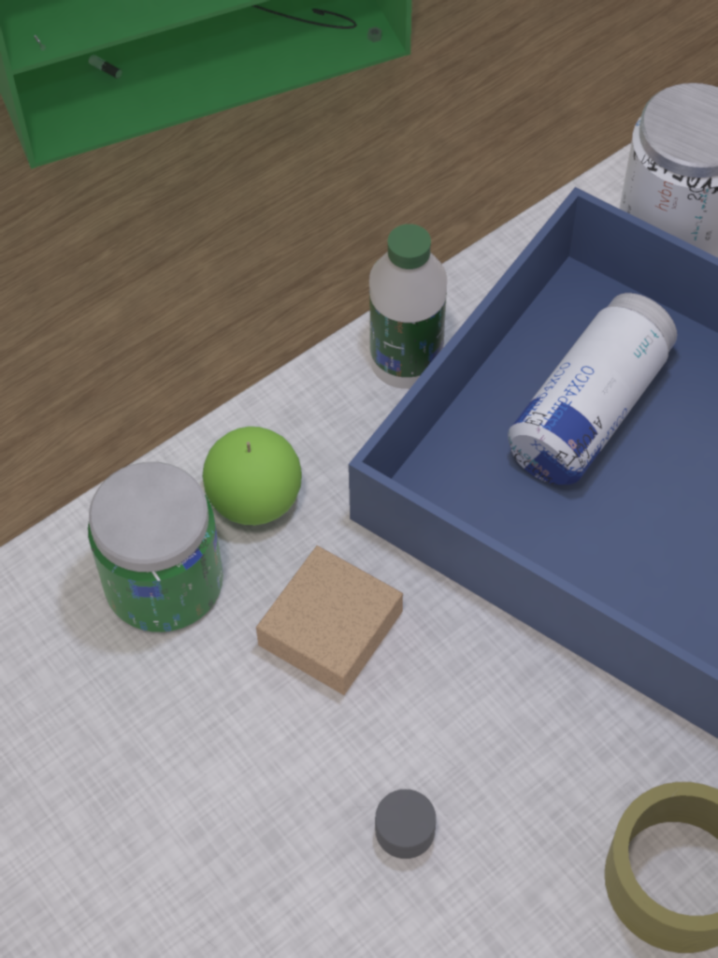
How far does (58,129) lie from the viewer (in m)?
2.33

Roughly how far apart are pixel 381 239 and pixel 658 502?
1.09 metres

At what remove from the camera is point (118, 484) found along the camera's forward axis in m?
1.11

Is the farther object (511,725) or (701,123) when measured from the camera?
(701,123)

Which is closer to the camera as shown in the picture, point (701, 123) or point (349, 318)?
point (701, 123)

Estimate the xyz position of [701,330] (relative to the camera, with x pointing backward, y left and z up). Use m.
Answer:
(-1.290, -0.263, 0.114)

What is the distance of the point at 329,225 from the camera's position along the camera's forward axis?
2.24 meters

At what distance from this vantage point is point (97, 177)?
2.29 meters

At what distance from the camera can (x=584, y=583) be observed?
3.860 feet

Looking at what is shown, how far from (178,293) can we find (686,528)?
44.44 inches

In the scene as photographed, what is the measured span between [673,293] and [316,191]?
3.491ft

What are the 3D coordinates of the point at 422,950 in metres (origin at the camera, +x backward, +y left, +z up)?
(-1.046, -0.039, -0.294)

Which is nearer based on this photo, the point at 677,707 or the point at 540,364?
the point at 677,707

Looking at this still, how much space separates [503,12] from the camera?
8.040ft

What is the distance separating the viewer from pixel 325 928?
1054 millimetres

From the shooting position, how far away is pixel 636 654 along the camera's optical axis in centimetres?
109.9

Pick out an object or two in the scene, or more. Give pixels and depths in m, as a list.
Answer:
- bottle (406,308): 1.184 m
- box (330,619): 1.134 m

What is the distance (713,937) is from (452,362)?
1.423 feet
